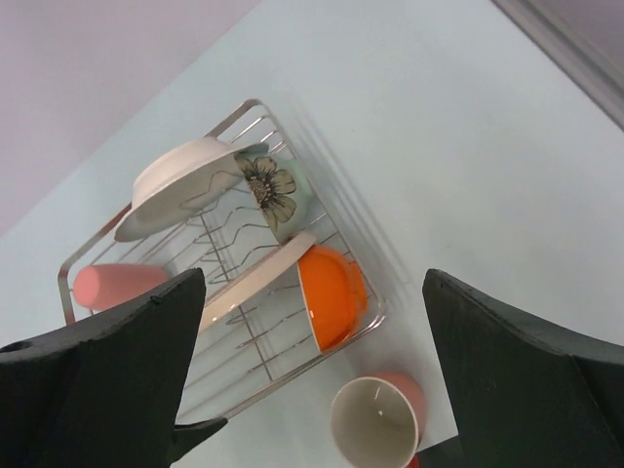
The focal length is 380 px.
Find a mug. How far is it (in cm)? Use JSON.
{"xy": [380, 409], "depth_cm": 42.3}
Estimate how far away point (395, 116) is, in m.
0.492
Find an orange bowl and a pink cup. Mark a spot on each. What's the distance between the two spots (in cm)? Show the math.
Orange bowl: pixel (332, 283), depth ≈ 35.6 cm
Pink cup: pixel (102, 287), depth ≈ 48.2 cm
Offset across the image ≈ 28.8 cm
Depth offset = 48.2 − 35.6 = 12.6 cm
Total distance = √(offset across the image² + depth offset²) = √(28.8² + 12.6²) = 31.4 cm
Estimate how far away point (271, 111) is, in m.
0.581
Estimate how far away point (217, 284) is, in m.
0.561
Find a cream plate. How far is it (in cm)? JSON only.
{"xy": [280, 258], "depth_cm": 34.8}
